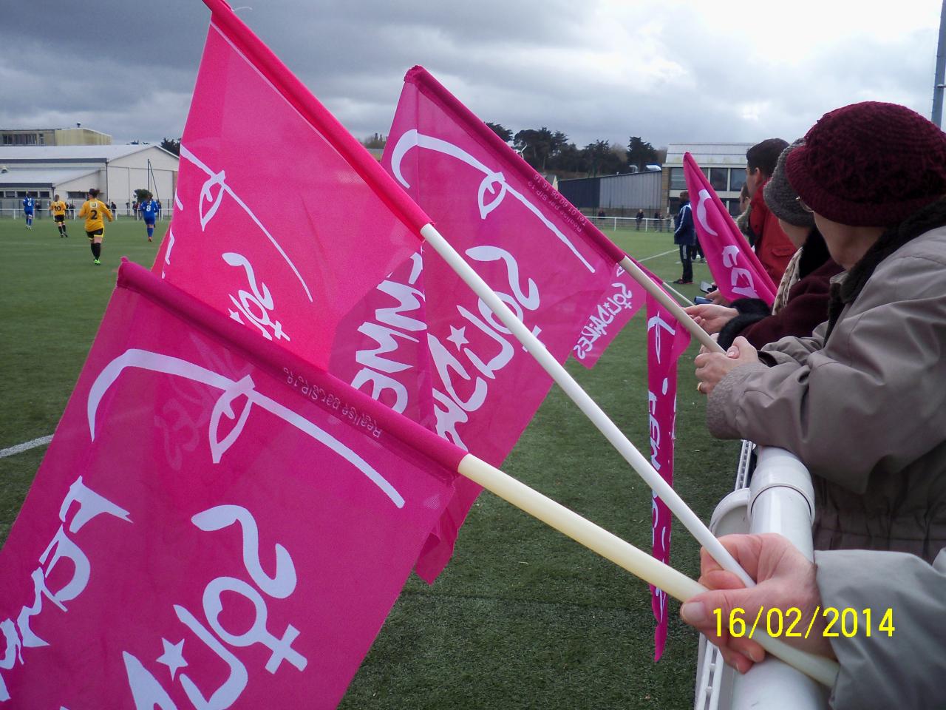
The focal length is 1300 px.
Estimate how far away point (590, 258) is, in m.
3.741
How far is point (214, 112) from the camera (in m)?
2.766
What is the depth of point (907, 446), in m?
2.418
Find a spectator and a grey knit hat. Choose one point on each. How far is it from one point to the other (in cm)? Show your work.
Spectator: pixel (794, 284), depth: about 380.9 cm
Grey knit hat: pixel (786, 194), depth: about 367.2 cm
Gap across the image: about 25.3 cm
Depth gap = 380.9 - 367.2 = 13.7 cm
Total distance = sqrt(gap across the image^2 + depth gap^2) = sqrt(25.3^2 + 13.7^2) = 28.8 cm
